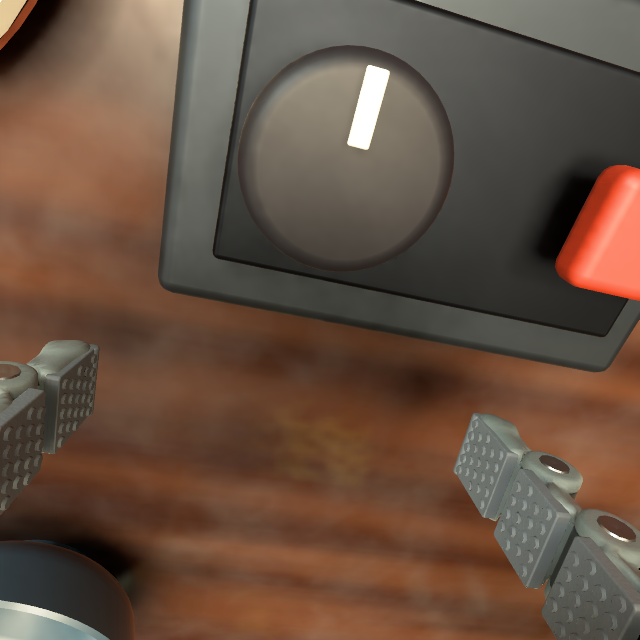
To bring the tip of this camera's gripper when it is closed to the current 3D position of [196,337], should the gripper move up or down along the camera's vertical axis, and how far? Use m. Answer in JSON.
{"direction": "up", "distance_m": 0.022}

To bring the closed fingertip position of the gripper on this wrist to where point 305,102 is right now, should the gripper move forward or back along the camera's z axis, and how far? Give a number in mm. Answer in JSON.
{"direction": "back", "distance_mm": 66}

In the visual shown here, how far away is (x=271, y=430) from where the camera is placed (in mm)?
196

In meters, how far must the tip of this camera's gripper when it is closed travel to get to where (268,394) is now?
0.042

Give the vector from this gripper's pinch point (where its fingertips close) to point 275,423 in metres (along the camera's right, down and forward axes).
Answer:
(-0.009, 0.014, 0.048)

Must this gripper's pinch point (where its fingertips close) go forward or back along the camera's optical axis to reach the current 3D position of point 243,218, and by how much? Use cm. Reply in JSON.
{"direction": "back", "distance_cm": 3.0}

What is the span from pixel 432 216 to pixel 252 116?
0.039 meters

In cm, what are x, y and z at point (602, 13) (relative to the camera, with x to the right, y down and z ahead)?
(6.4, -7.0, 10.6)

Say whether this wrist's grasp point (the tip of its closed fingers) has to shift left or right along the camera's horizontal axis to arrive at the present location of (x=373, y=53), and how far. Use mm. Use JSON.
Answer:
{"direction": "right", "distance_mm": 19}

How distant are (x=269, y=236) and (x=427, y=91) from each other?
3.9 centimetres

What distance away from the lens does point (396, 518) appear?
0.752ft

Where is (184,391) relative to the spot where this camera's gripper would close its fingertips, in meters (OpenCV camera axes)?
(-0.044, -0.001, 0.037)

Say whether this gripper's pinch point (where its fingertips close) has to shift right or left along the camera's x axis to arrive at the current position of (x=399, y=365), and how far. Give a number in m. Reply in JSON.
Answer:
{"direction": "right", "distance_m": 0.041}

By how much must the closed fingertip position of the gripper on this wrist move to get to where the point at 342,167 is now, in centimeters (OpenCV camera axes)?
(1.4, -5.7, -6.0)

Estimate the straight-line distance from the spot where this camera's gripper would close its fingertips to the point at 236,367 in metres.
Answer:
0.042

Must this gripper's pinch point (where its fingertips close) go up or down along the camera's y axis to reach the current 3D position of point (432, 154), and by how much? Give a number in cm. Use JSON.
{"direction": "up", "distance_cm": 5.9}

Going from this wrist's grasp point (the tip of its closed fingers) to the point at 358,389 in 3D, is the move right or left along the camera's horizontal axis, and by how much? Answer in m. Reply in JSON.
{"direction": "right", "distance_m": 0.025}

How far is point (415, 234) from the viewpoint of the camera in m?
0.094

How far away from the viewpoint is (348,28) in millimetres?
99

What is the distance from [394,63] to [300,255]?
1.50 inches
